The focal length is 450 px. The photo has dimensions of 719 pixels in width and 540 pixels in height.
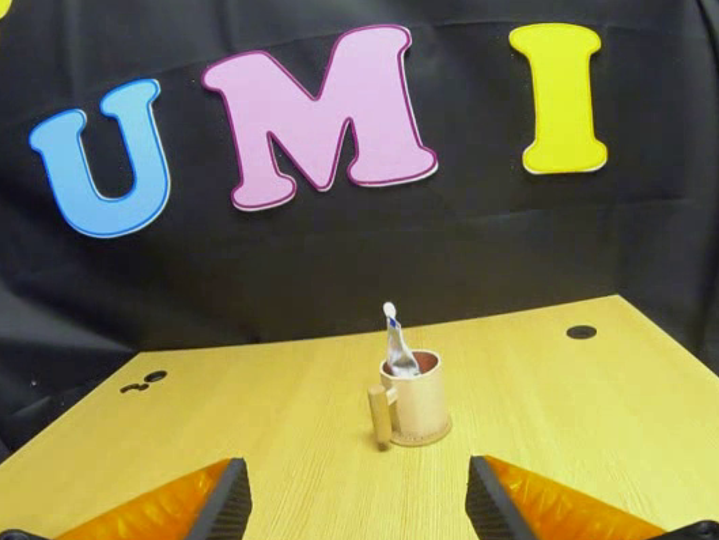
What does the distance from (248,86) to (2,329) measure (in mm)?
840

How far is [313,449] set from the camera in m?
0.510

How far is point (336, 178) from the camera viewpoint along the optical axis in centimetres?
72.4

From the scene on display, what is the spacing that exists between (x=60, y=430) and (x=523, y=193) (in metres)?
0.960

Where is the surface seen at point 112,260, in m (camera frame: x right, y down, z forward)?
(-0.500, -0.024, 0.789)

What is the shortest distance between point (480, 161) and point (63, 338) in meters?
0.983

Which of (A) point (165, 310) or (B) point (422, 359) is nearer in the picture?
(B) point (422, 359)

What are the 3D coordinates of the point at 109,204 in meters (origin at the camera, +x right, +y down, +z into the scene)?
(-0.473, -0.143, 0.727)

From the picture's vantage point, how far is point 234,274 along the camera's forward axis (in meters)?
0.809

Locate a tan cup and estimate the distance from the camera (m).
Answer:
(416,407), 0.502 m

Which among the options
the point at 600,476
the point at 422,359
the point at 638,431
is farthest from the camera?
the point at 422,359

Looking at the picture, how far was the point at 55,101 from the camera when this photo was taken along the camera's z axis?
2.113 ft

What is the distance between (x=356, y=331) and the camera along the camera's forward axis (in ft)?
2.804

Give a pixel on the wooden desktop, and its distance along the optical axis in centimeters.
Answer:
(621, 429), 41.9 centimeters

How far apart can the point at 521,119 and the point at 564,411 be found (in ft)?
1.714

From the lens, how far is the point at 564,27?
585mm

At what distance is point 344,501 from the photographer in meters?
0.408

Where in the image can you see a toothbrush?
(393, 329)

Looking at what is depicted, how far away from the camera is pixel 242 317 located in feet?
2.819

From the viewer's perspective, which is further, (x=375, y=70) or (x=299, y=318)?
(x=299, y=318)
